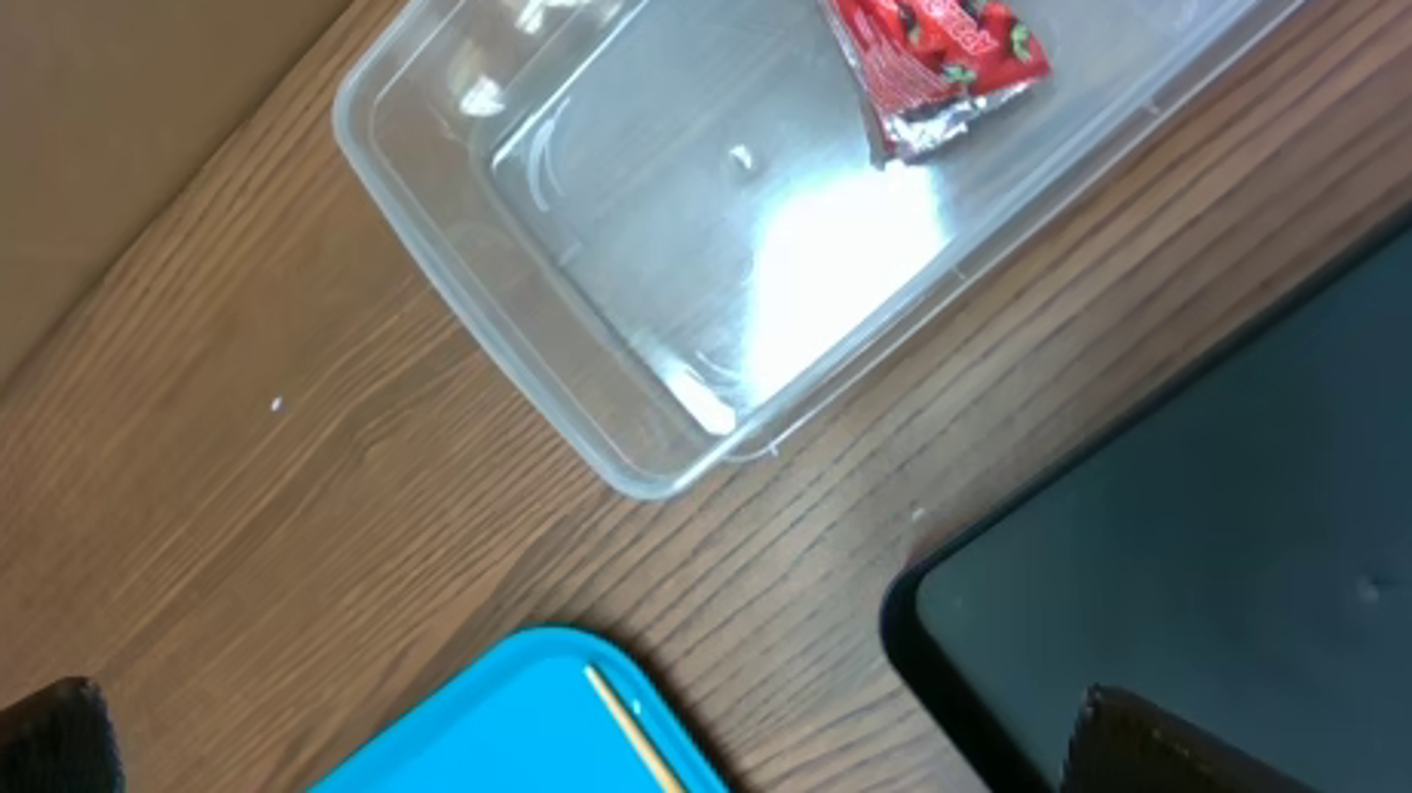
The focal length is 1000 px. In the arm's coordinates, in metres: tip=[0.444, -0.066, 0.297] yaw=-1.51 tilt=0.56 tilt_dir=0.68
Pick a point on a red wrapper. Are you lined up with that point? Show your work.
Red wrapper: pixel (944, 53)
Going straight down, the gripper lands at: (861, 476)
Offset right in the image ≈ 0.032 m
Offset up in the image ≈ 0.156 m
Image right, in the arm's axes = (cos(yaw), sin(yaw)) = (cos(-1.51), sin(-1.51)) = (0.061, -0.998)
Image up, in the arm's axes = (-sin(yaw), cos(yaw)) = (0.998, 0.061)
Move = offset right * image right + offset up * image up = 0.032 * (0.061, -0.998) + 0.156 * (0.998, 0.061) = (0.158, -0.022) m
Goal = tip + move = (0.444, -0.066) + (0.158, -0.022) = (0.602, -0.088) m
Length of the move = sqrt(0.158^2 + (-0.022)^2) = 0.160 m
Lined up (within 0.02 m)? 0.160 >= 0.02, so no
